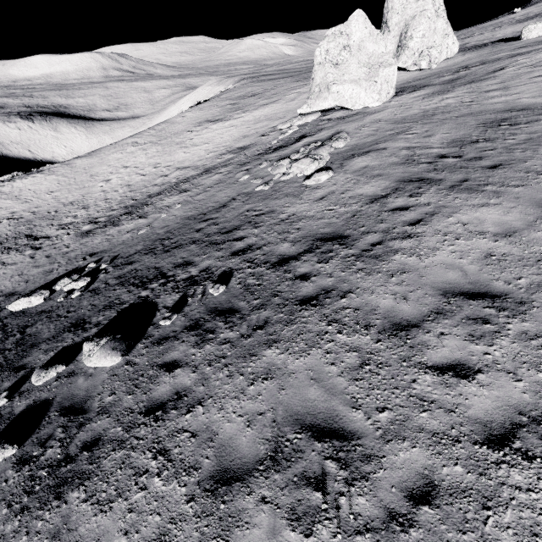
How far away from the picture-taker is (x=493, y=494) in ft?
10.9

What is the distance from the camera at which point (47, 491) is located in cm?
490

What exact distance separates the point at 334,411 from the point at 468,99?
19.7m

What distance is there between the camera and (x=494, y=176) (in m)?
8.78

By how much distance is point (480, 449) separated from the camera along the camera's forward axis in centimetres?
369

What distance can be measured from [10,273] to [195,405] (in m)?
21.1

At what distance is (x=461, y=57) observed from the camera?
26016 mm

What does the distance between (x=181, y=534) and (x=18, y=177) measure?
51223 millimetres

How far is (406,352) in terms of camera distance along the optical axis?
505 cm

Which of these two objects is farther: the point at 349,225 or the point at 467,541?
the point at 349,225

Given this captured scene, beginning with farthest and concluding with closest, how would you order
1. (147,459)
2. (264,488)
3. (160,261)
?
(160,261) → (147,459) → (264,488)

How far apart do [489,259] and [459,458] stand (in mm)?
4557

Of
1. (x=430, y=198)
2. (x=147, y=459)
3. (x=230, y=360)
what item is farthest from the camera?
(x=430, y=198)

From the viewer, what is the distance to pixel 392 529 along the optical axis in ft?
10.9

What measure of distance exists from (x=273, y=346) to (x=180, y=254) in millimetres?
7425

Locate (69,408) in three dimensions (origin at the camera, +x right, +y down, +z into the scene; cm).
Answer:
(-479, 328, 646)

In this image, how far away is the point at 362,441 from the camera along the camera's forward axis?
4.14 metres

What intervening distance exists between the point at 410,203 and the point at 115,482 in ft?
33.7

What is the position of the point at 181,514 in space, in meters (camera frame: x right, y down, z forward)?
(-1.33, 3.63, 4.04)

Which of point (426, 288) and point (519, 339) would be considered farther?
point (426, 288)

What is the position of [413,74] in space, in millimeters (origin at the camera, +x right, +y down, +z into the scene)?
(13839, -19095, 26281)

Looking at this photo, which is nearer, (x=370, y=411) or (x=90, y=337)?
(x=370, y=411)

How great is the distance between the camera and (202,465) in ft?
14.7
